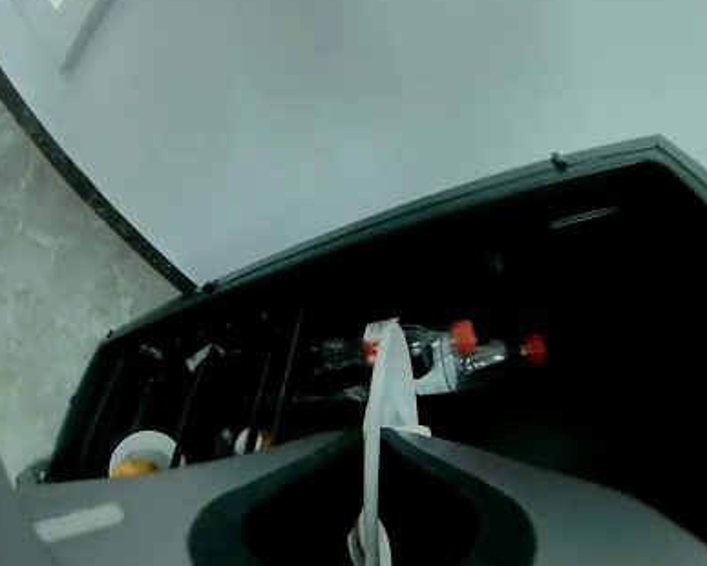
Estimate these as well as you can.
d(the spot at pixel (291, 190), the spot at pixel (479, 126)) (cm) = 35.8
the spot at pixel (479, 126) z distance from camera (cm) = 39.1
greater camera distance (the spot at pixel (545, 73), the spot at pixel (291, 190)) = spot at pixel (291, 190)
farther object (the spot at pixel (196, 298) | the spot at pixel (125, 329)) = spot at pixel (125, 329)
